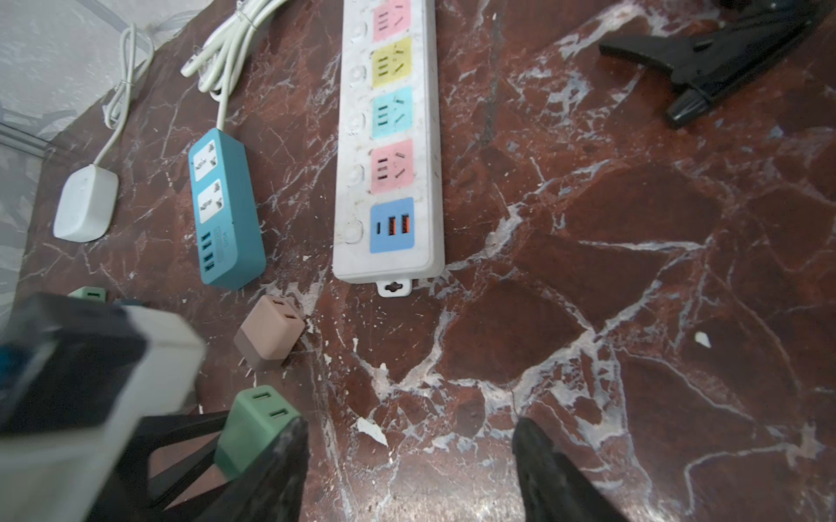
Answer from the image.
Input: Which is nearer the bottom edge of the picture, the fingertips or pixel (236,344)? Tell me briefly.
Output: The fingertips are nearer the bottom of the picture than pixel (236,344).
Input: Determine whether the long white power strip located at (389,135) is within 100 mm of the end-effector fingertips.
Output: no
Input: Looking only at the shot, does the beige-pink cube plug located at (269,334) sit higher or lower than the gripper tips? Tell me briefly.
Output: The beige-pink cube plug located at (269,334) is higher in the shot.
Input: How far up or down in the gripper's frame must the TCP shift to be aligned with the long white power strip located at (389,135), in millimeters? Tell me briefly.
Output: It's 68 mm up.
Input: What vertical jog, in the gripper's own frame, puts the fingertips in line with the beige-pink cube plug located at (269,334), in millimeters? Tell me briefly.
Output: It's 66 mm down in the gripper's frame.
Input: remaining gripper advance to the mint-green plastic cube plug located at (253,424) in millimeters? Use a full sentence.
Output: The axial distance from the jaws to the mint-green plastic cube plug located at (253,424) is 53 mm.
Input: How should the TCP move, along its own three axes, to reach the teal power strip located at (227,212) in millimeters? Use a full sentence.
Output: The end effector reaches the teal power strip located at (227,212) with its fingertips after moving 166 mm left, 2 mm up and 209 mm forward.
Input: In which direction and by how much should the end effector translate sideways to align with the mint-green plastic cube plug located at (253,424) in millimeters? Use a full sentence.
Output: To line the gripper up with the mint-green plastic cube plug located at (253,424), it needs to move 88 mm left.
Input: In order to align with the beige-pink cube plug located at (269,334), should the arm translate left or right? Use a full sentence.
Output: The beige-pink cube plug located at (269,334) lies to the gripper's left.
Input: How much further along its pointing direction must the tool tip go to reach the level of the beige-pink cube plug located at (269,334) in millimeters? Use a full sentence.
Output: The axial distance from the jaws to the beige-pink cube plug located at (269,334) is 126 mm.
